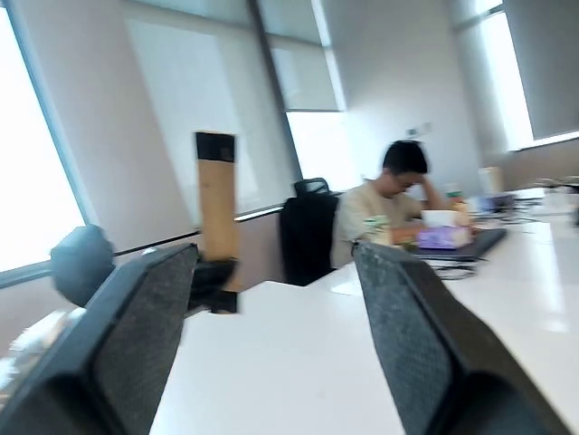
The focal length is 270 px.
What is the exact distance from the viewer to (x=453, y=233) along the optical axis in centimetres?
87.3

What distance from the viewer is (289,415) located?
39.0 cm

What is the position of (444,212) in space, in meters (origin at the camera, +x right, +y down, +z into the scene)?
(0.535, -0.069, 0.909)

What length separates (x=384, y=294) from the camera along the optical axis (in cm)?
7.6

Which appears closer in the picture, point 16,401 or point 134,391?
point 16,401

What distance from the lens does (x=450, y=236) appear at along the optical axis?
2.887ft

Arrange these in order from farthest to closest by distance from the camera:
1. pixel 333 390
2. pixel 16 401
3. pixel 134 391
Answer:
pixel 333 390
pixel 134 391
pixel 16 401

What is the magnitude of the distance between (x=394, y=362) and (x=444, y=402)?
0.059ft

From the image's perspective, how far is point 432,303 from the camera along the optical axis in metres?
0.061

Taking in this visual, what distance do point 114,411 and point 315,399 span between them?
0.416m

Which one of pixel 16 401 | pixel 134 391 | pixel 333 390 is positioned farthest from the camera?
pixel 333 390

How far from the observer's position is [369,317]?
87 millimetres

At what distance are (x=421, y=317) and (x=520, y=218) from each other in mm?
1316

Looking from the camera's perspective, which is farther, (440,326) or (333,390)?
(333,390)

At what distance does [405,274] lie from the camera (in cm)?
6.8

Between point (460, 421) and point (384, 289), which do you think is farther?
point (384, 289)

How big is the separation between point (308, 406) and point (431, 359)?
1.336 feet

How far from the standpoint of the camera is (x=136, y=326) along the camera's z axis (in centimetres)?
6.4

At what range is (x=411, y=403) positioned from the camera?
0.213ft

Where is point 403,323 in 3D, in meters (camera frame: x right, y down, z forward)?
(0.029, 0.022, 0.067)

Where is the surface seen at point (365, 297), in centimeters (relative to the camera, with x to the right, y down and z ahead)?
(2.7, 2.1, 9.0)
